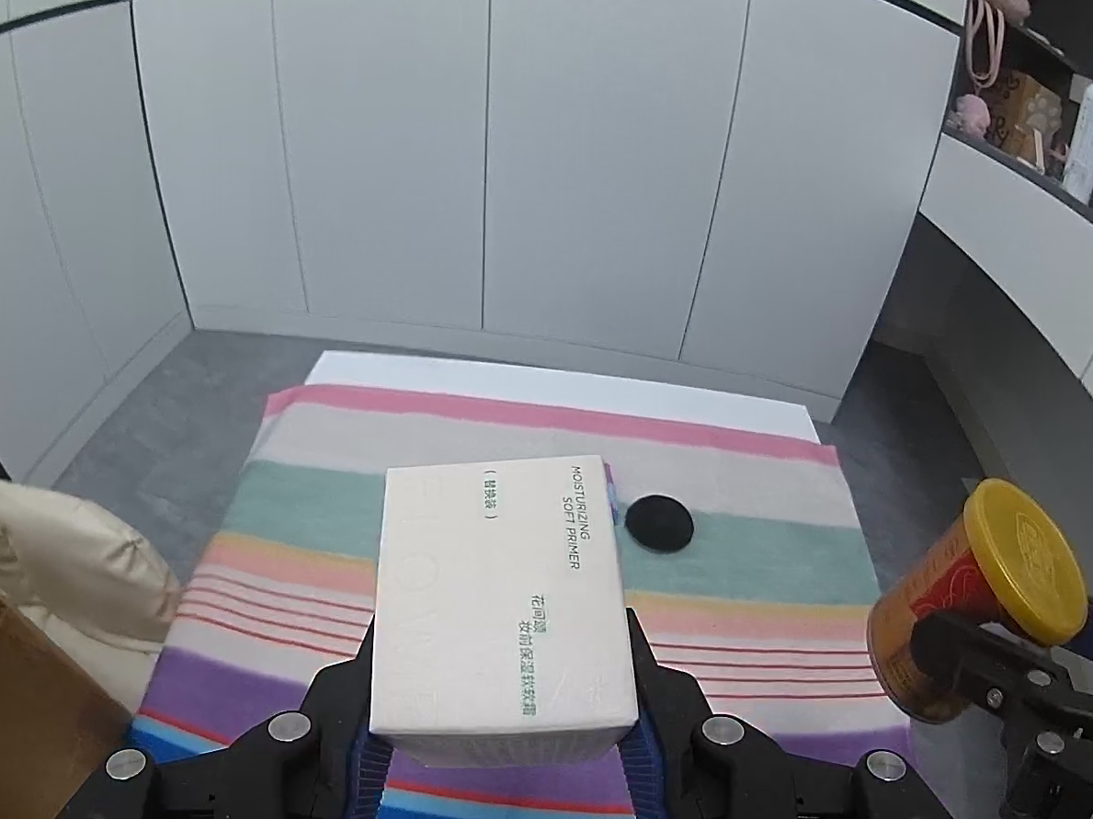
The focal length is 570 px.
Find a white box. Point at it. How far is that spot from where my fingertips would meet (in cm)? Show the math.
Where the fingertips would meet: at (499, 625), depth ~ 13.1 cm
White box: at (495, 603), depth ~ 9.2 cm
Ahead = object depth - fingertip depth = 9.2 - 13.1 = -3.9 cm
Right of the fingertips ~ 0.0 cm
Down from the fingertips ~ -1.4 cm
Total distance = sqrt(ahead**2 + right**2 + down**2) = sqrt((-3.9)**2 + 0.0**2 + (-1.4)**2) = 4.1 cm
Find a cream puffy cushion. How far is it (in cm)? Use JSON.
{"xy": [74, 555], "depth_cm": 34.0}
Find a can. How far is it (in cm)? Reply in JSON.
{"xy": [927, 597], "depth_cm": 13.1}
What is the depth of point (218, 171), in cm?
111.6
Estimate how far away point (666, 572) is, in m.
0.414
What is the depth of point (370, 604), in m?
0.386
